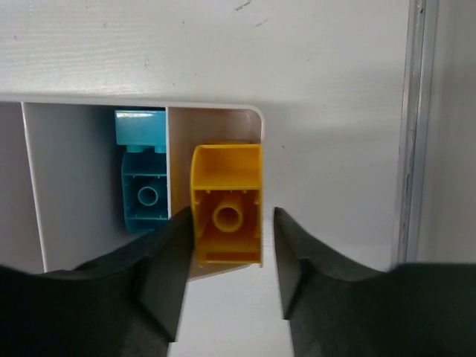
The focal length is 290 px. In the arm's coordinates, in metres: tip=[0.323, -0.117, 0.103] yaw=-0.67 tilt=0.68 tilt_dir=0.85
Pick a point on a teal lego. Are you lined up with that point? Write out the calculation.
Teal lego: at (145, 187)
Spot straight below the gripper: (233, 213)
Error right in the image ≈ -0.058 m
Error up in the image ≈ 0.004 m
Image right, in the arm's axes = (cos(yaw), sin(yaw)) = (cos(-0.67), sin(-0.67)) = (0.784, -0.621)
Image up, in the arm's axes = (-sin(yaw), cos(yaw)) = (0.621, 0.784)
Move = error right × image right + error up × image up = -0.058 × (0.784, -0.621) + 0.004 × (0.621, 0.784) = (-0.043, 0.039) m
Target = tip + move = (0.323, -0.117) + (-0.043, 0.039) = (0.280, -0.078) m
Distance to move = √((-0.043)² + 0.039²) = 0.058 m
Lined up (within 0.02 m)? 0.058 ≥ 0.02, so no
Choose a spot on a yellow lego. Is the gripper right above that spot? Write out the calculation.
Yellow lego: at (227, 179)
Spot straight below the gripper: (233, 213)
Error right in the image ≈ -0.003 m
Error up in the image ≈ 0.020 m
Image right, in the arm's axes = (cos(yaw), sin(yaw)) = (cos(-0.67), sin(-0.67)) = (0.784, -0.621)
Image up, in the arm's axes = (-sin(yaw), cos(yaw)) = (0.621, 0.784)
Move = error right × image right + error up × image up = -0.003 × (0.784, -0.621) + 0.020 × (0.621, 0.784) = (0.010, 0.018) m
Target = tip + move = (0.323, -0.117) + (0.010, 0.018) = (0.333, -0.099) m
Distance to move = √(0.010² + 0.018²) = 0.021 m
Lined up (within 0.02 m)? 0.021 ≥ 0.02, so no
